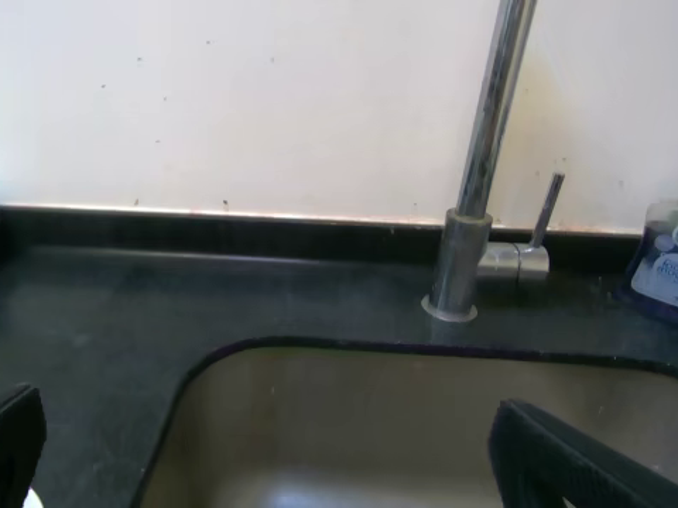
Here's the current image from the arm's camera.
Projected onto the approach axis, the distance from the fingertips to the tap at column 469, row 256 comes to 267mm.
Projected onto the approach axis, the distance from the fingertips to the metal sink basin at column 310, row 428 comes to 142mm.
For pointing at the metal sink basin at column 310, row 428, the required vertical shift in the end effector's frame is down.
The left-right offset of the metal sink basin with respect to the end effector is 22mm to the right.
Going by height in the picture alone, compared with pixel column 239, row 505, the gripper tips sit higher.
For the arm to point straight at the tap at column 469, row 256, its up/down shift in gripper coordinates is 105mm down.
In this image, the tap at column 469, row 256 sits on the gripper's right.
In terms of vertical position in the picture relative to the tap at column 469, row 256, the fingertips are further down.
